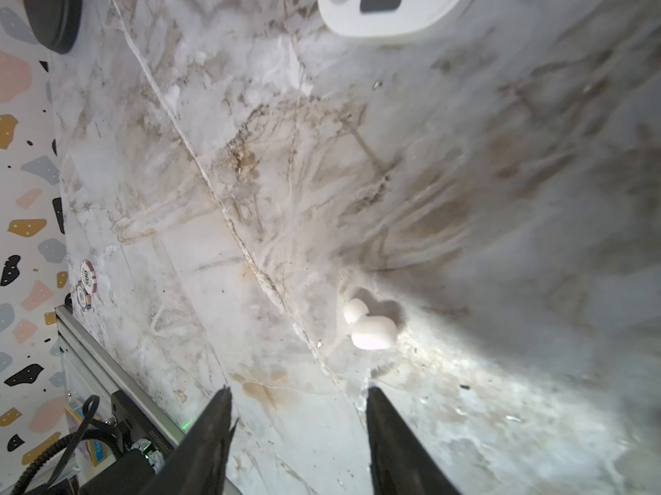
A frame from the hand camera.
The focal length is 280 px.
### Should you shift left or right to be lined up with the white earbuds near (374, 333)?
Right

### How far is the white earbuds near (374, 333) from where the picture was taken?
About 0.135 m

